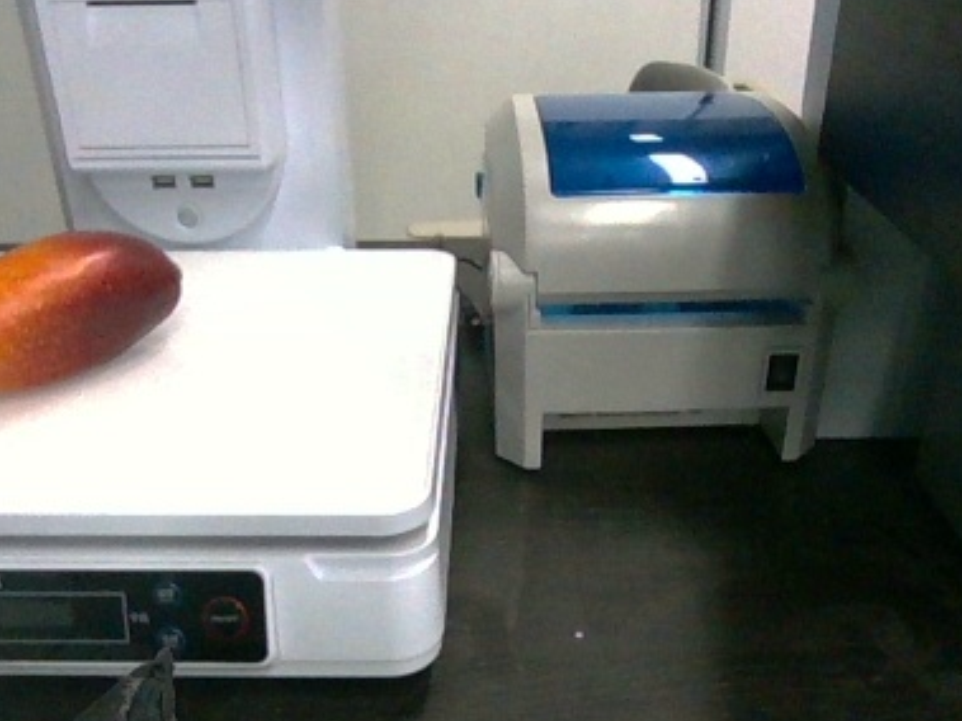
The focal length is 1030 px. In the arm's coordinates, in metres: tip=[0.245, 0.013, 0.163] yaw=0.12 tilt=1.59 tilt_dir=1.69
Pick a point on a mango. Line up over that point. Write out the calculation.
Mango: at (64, 303)
Spot straight below the gripper: below the image
Gap right in the image ≈ -0.187 m
Gap up in the image ≈ 0.324 m
Image right, in the arm's axes = (cos(yaw), sin(yaw)) = (cos(0.12), sin(0.12)) = (0.993, 0.120)
Image up, in the arm's axes = (-sin(yaw), cos(yaw)) = (-0.120, 0.993)
Move = gap right × image right + gap up × image up = -0.187 × (0.993, 0.120) + 0.324 × (-0.120, 0.993) = (-0.225, 0.299) m
Goal = tip + move = (0.245, 0.013) + (-0.225, 0.299) = (0.020, 0.312) m
Distance to move = √((-0.225)² + 0.299²) = 0.374 m
Lined up to begin with (within 0.02 m)? 0.374 ≥ 0.02, so no
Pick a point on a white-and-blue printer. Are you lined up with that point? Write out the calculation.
White-and-blue printer: at (656, 219)
Spot straight below the gripper: below the image
Gap right in the image ≈ 0.067 m
Gap up in the image ≈ 0.407 m
Image right, in the arm's axes = (cos(yaw), sin(yaw)) = (cos(0.12), sin(0.12)) = (0.993, 0.120)
Image up, in the arm's axes = (-sin(yaw), cos(yaw)) = (-0.120, 0.993)
Move = gap right × image right + gap up × image up = 0.067 × (0.993, 0.120) + 0.407 × (-0.120, 0.993) = (0.018, 0.412) m
Goal = tip + move = (0.245, 0.013) + (0.018, 0.412) = (0.263, 0.425) m
Distance to move = √(0.018² + 0.412²) = 0.412 m
Lined up (within 0.02 m)? 0.412 ≥ 0.02, so no
